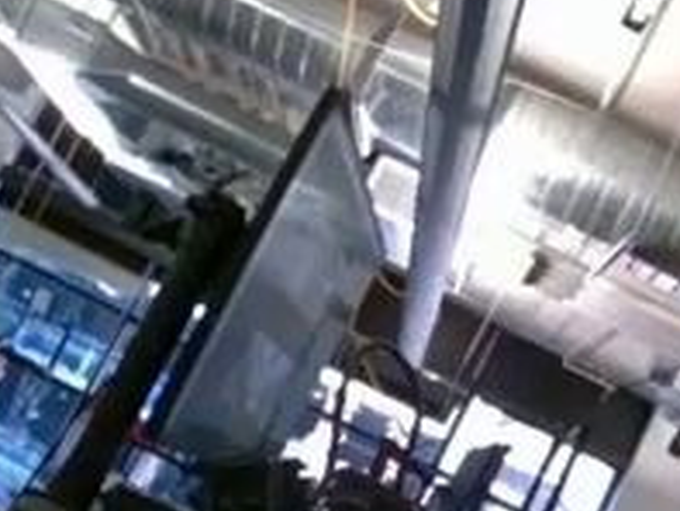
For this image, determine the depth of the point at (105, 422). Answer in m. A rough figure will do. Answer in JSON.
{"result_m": 1.3}
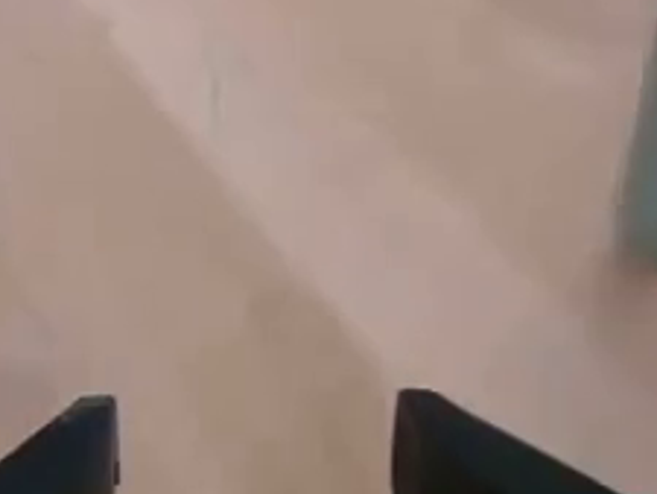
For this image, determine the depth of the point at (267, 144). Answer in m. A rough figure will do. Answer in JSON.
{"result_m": 0.3}
